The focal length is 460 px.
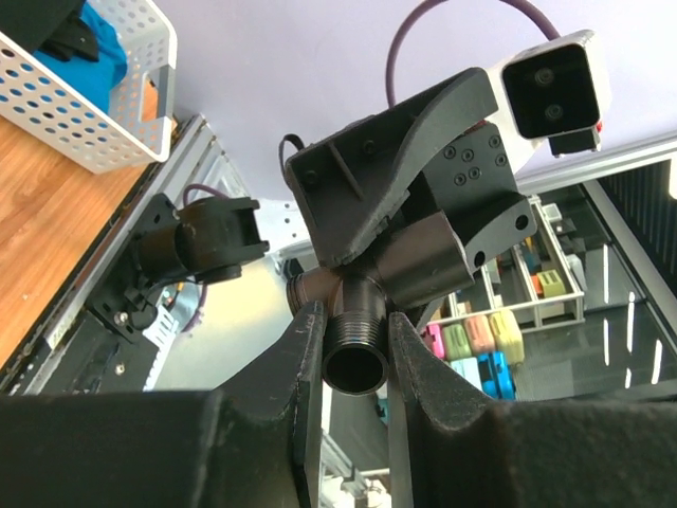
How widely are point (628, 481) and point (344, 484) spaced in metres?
0.975

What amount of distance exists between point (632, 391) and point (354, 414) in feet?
8.276

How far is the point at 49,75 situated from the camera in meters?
0.375

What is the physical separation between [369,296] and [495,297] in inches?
196.93

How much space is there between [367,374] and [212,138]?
0.717 metres

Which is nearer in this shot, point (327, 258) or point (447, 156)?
point (327, 258)

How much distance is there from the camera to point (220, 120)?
762 mm

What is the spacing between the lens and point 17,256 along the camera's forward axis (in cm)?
40.1

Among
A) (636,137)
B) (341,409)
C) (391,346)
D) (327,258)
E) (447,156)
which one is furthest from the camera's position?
(341,409)

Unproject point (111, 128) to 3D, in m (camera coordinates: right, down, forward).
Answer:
(-0.212, -0.117, 0.435)

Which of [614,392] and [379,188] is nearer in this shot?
[379,188]

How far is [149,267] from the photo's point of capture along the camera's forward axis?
0.510 m

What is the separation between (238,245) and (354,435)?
344.8 cm

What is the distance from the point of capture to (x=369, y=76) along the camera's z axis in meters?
0.698

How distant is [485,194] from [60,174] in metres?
0.426

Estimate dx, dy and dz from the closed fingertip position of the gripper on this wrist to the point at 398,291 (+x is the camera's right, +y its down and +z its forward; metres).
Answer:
(0.015, -0.007, 0.011)

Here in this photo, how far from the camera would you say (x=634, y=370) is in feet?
13.304

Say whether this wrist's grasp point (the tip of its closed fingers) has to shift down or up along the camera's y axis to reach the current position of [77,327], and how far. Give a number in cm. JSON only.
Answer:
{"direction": "down", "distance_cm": 5.0}

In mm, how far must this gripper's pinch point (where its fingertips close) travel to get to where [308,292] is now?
23

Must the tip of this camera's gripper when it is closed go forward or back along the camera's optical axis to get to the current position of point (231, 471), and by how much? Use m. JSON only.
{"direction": "back", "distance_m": 0.111}

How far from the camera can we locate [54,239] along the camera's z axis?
439mm

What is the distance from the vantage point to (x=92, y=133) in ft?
1.448

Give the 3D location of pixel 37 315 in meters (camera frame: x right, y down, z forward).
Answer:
(-0.261, 0.054, 0.404)

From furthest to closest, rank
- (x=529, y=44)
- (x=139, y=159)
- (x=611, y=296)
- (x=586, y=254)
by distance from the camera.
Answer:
1. (x=586, y=254)
2. (x=611, y=296)
3. (x=529, y=44)
4. (x=139, y=159)

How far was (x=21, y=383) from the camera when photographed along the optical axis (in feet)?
1.235

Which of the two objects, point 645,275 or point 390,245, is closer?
point 390,245

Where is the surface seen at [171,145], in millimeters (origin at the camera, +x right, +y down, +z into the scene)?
(-244, -159, 681)
